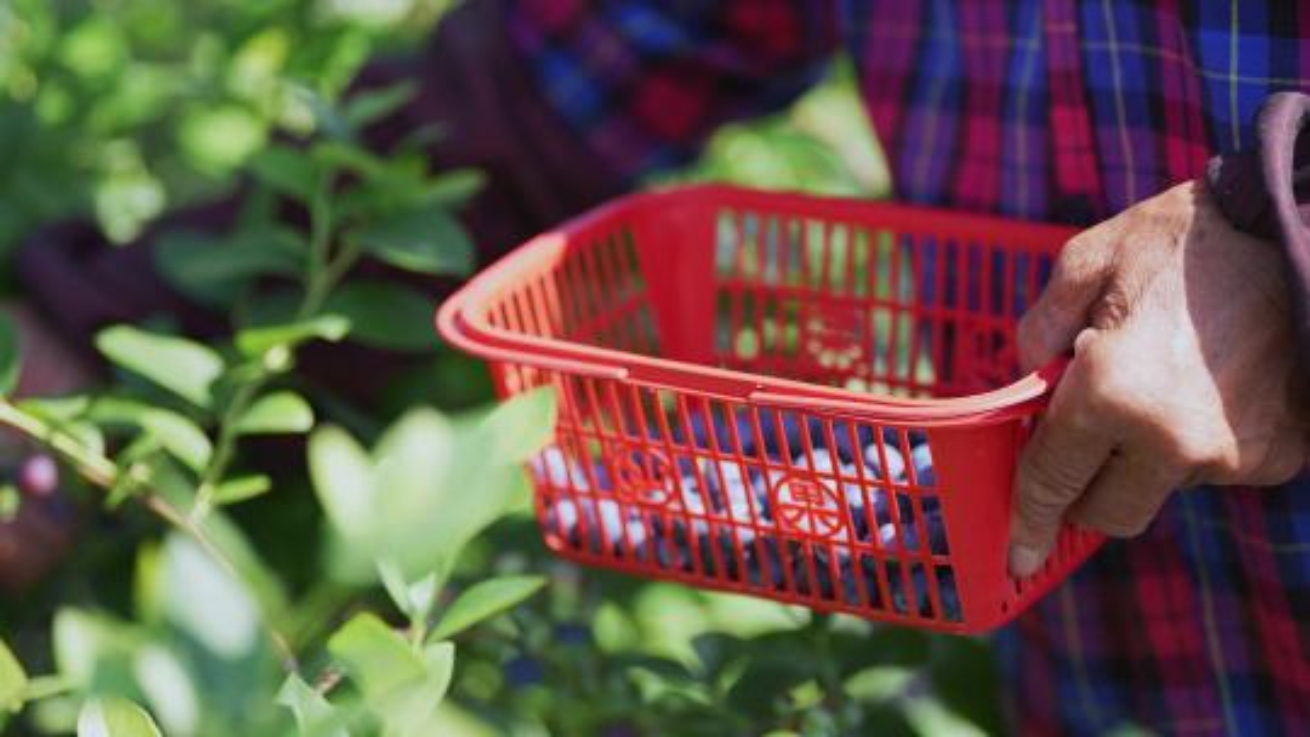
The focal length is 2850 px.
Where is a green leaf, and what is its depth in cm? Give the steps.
Location: (226, 260)
Opposite edges: (158, 267), (302, 253)
Size in the image = √((302 - 158)² + (267 - 253)²) = 145 px
True size ≈ 5.5 cm
Depth = focal length · true size / size in the image = 2850 · 5.5 / 145 = 108.1 cm
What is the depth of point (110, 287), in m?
1.251
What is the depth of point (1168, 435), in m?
0.781
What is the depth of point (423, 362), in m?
1.267
